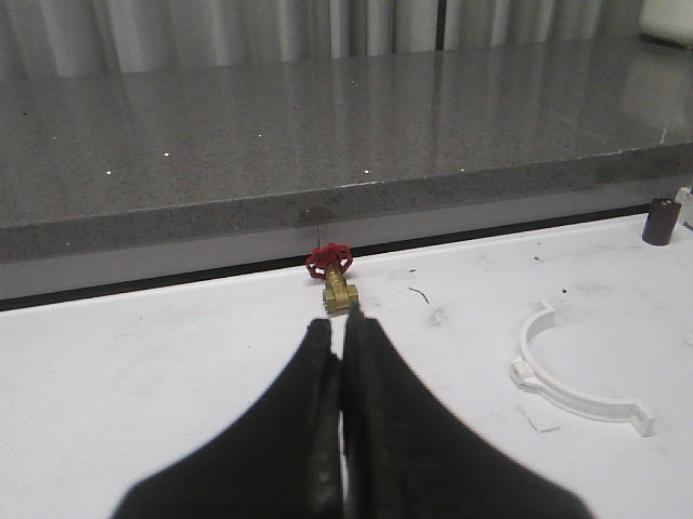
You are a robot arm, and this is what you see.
Question: distance camera pixel (619, 404)
Answer: approx. 409 mm

Question: Who's closer to the camera, pixel (600, 30) or pixel (304, 412)?
Answer: pixel (304, 412)

Question: pixel (81, 195) or pixel (640, 449) nearer to camera
Answer: pixel (640, 449)

Question: the depth at pixel (314, 387)?
Answer: approx. 91 mm

Question: Where along the depth axis is pixel (600, 343), counting from the camera?
Answer: approx. 492 mm

Question: If you measured straight from pixel (314, 387) to pixel (619, 404) with a ruler, what would you get?
Answer: approx. 397 mm

